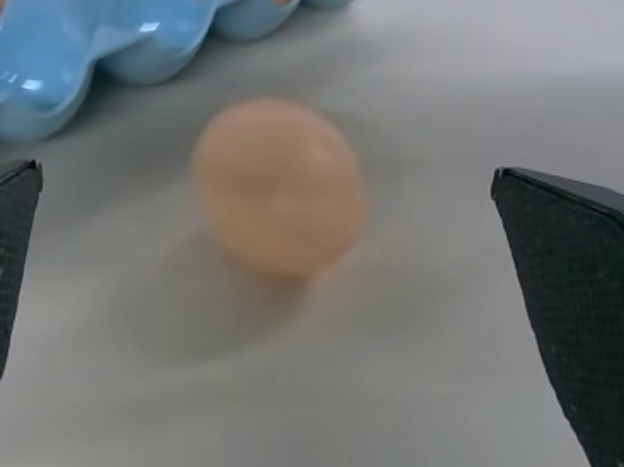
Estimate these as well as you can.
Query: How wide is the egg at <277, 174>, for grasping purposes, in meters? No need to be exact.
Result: 0.04 m
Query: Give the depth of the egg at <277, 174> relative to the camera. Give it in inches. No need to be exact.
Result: 6 in
